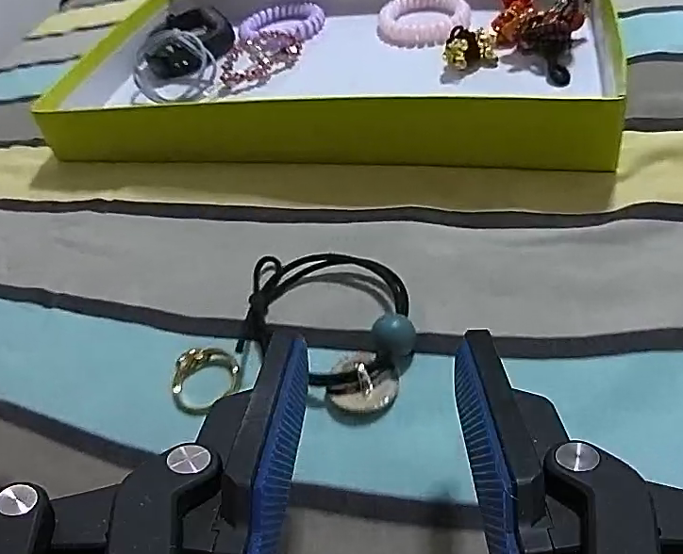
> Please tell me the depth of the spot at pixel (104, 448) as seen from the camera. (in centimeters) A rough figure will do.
17 centimeters.
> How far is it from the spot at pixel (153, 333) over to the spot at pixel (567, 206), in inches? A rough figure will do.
6 inches.
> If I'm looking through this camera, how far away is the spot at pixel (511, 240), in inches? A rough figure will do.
7 inches.
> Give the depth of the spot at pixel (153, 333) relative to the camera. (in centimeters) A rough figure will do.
20 centimeters.
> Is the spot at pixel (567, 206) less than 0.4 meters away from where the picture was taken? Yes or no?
Yes.
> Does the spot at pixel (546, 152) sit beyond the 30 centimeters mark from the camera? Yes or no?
No.
